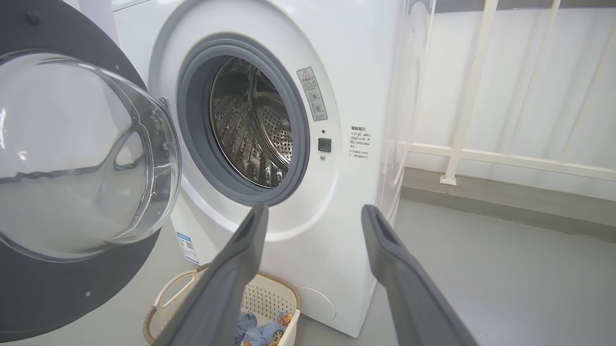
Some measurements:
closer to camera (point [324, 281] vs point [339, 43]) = Point [339, 43].
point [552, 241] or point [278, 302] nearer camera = Point [278, 302].
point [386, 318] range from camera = 60 cm.
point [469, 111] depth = 98 cm.
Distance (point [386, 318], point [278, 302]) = 28 cm.
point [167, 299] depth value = 54 cm.
